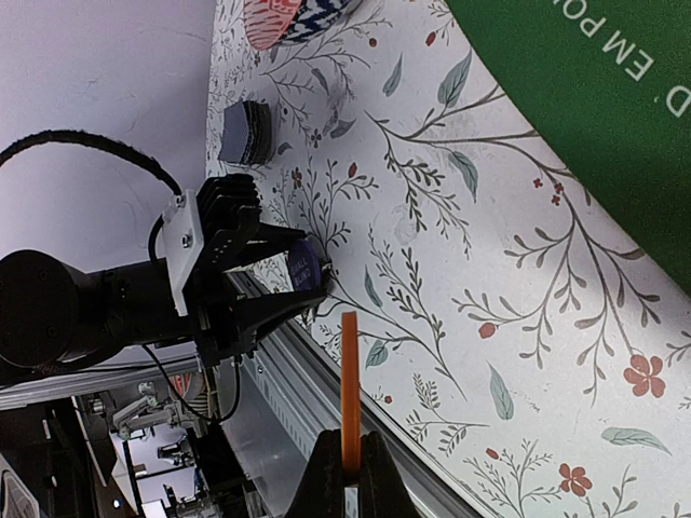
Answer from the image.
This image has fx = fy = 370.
Prompt: distance the playing cards at column 246, row 132 and pixel column 224, row 16
Report lengths in centimetres.
Response: 27.7 centimeters

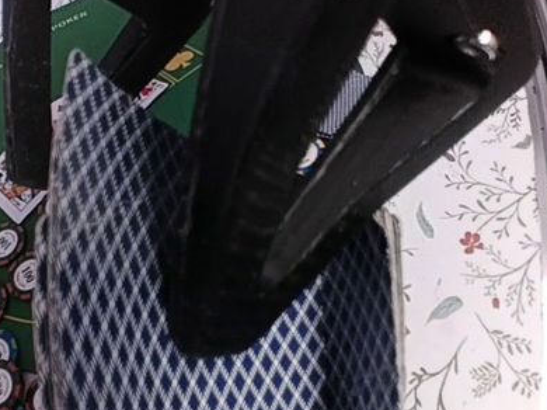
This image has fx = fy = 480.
Prompt: distance pixel column 452, row 194 and pixel column 181, row 120
Report lengths in centimetres.
Response: 23.4 centimeters

